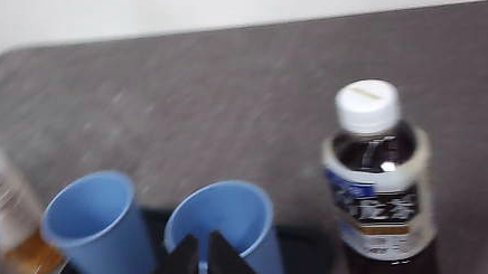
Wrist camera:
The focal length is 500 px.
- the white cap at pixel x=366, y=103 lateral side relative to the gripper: Right
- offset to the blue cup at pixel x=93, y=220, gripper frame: 10 centimeters left, 18 centimeters down, 31 centimeters forward
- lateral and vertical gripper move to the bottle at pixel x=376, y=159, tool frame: 10 centimeters right, 5 centimeters down
